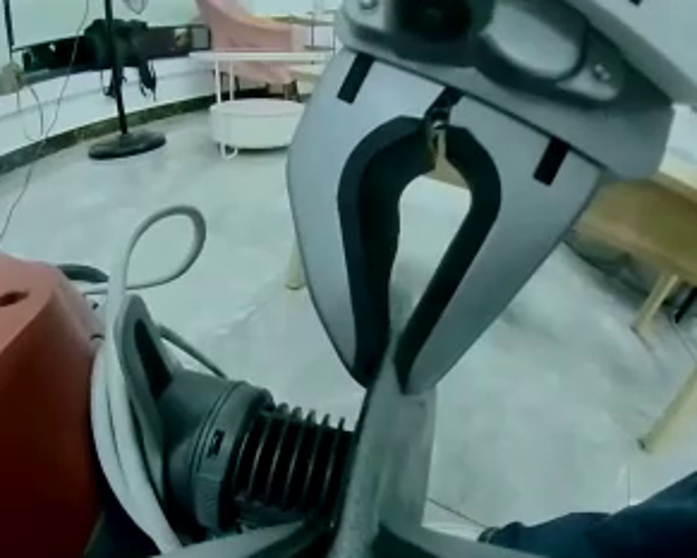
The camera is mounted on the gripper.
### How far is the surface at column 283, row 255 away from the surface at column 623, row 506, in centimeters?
~94.5 cm

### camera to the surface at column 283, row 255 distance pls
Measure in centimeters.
~97.7 cm

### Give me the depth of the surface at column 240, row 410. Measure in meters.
~0.117 m

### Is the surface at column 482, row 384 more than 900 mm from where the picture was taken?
no

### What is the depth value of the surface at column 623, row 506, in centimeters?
~45.1 cm

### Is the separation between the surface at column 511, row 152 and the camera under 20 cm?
yes

